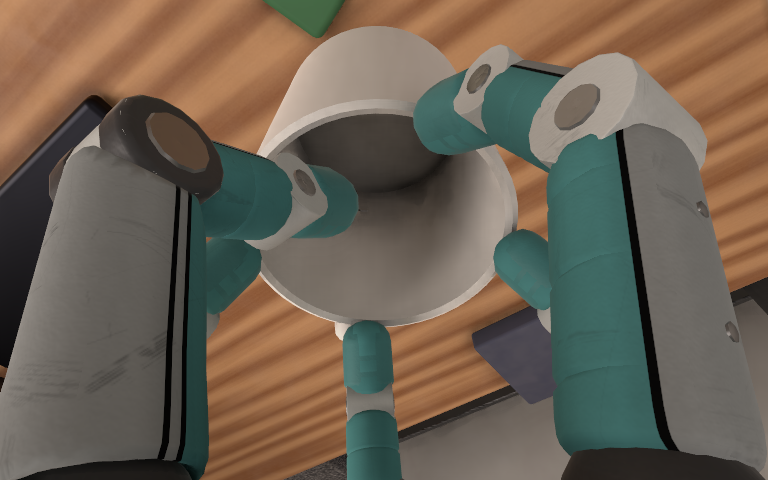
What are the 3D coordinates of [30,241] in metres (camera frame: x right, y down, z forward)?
(-0.389, 0.002, 0.507)

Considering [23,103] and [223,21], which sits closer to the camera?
[223,21]

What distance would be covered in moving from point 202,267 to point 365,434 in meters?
0.109

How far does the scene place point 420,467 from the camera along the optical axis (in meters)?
2.084

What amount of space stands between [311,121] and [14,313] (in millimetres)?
642

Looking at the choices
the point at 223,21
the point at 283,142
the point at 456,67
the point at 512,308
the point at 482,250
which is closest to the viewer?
the point at 283,142

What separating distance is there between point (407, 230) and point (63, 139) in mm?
393

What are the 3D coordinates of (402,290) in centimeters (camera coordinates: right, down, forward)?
(0.7, 2.0, 18.6)

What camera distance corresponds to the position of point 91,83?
42.5 centimetres

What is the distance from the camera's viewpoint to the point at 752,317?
165.0 cm

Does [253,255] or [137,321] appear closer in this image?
[137,321]

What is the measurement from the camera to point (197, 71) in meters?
0.421

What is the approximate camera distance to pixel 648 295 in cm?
4.7

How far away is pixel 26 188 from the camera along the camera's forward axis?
1.527 ft

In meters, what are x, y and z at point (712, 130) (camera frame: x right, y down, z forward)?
(0.339, -0.113, 0.475)

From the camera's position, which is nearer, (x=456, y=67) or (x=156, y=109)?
(x=156, y=109)

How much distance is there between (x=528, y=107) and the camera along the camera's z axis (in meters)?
0.076

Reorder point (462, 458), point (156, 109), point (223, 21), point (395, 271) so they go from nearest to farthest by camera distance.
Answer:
point (156, 109), point (395, 271), point (223, 21), point (462, 458)

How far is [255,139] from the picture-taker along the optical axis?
46.5 centimetres

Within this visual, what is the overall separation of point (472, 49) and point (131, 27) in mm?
299

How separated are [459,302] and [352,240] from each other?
6.3 centimetres

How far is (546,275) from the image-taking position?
0.135 meters

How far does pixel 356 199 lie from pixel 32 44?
442 millimetres
